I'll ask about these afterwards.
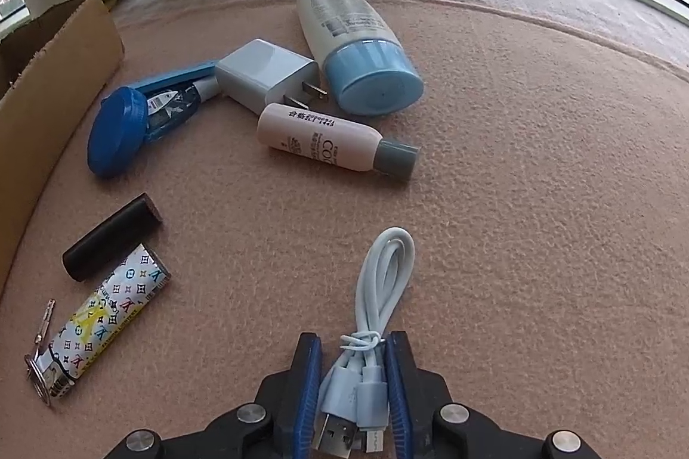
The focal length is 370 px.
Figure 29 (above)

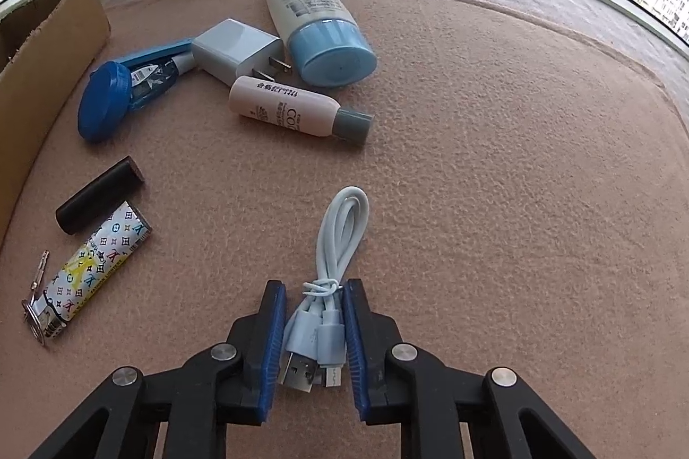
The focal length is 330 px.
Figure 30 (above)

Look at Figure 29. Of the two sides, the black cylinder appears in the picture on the left.
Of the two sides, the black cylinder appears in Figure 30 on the left.
